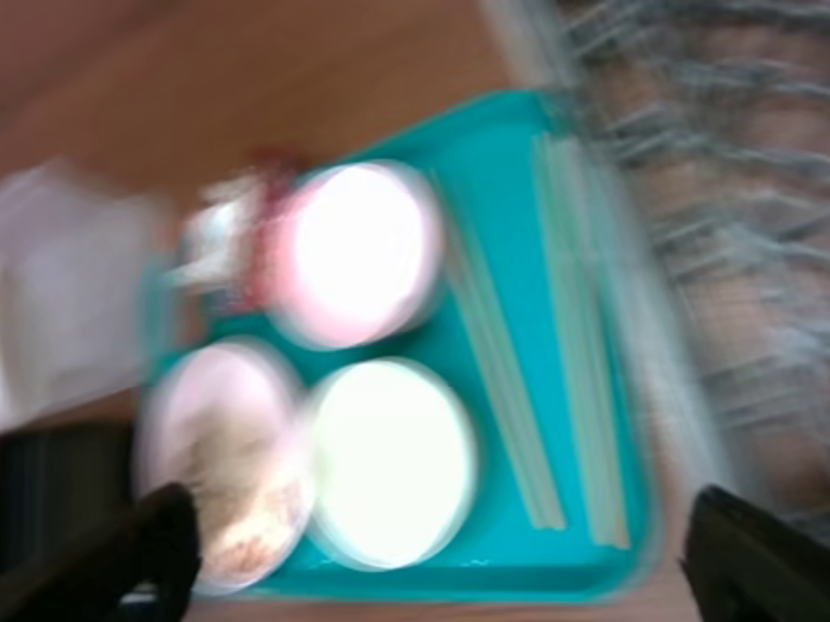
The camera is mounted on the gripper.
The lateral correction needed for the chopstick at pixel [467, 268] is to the right.
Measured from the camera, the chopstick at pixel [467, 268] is 36.5 centimeters away.
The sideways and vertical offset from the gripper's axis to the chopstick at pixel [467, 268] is 1.5 centimeters right and 5.7 centimeters down.
